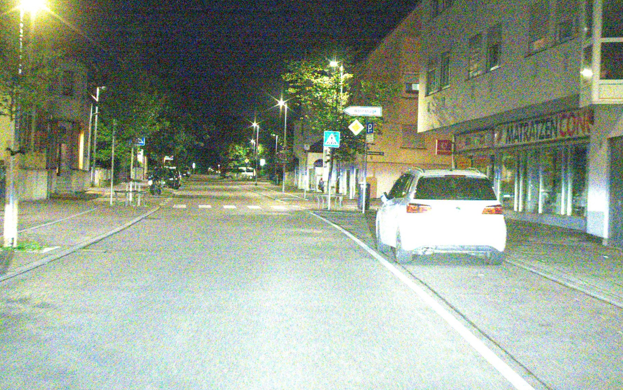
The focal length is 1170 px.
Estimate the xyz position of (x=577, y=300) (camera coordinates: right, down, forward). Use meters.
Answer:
(3.29, 1.29, 14.47)

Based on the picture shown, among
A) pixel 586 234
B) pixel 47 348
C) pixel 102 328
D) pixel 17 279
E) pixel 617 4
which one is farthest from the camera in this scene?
pixel 586 234

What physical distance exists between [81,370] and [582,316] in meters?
6.03

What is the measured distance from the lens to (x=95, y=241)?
24224 mm

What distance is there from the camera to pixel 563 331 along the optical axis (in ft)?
37.6

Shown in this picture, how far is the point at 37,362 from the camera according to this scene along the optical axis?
938cm

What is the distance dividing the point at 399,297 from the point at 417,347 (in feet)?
13.0

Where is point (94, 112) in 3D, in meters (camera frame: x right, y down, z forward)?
(-11.93, -4.52, 64.38)

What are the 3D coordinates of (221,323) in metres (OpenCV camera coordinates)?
(-0.92, 1.30, 11.92)

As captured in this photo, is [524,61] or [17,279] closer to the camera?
[17,279]

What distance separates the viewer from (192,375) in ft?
29.3

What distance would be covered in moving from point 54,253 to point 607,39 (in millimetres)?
11287

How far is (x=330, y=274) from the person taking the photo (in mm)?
17593

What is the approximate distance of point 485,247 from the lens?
18500 mm

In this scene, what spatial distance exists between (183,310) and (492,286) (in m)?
4.90

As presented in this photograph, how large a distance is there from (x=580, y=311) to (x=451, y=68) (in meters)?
30.3

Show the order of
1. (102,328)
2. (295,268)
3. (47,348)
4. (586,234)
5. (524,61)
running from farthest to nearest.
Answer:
1. (524,61)
2. (586,234)
3. (295,268)
4. (102,328)
5. (47,348)

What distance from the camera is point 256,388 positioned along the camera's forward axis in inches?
331

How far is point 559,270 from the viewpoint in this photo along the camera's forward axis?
17977 millimetres

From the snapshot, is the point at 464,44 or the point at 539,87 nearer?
the point at 539,87

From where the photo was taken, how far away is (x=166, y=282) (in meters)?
16.0

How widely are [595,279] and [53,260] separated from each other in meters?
8.59

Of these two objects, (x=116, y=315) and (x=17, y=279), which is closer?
(x=116, y=315)
